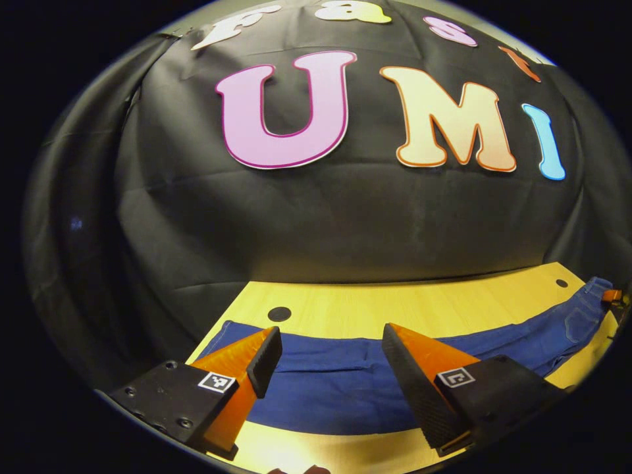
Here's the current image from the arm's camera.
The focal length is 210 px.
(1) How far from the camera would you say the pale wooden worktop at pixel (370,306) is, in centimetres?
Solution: Maybe 42.6 centimetres.
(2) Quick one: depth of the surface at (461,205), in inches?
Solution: The camera is 15.4 inches from the surface at (461,205).
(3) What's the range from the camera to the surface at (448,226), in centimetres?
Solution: The camera is 41.6 centimetres from the surface at (448,226).
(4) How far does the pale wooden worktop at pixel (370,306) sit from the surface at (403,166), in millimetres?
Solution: ~344 millimetres
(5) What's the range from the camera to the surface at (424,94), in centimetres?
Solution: 30.6 centimetres from the camera.
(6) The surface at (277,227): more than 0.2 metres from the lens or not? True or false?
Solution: True.
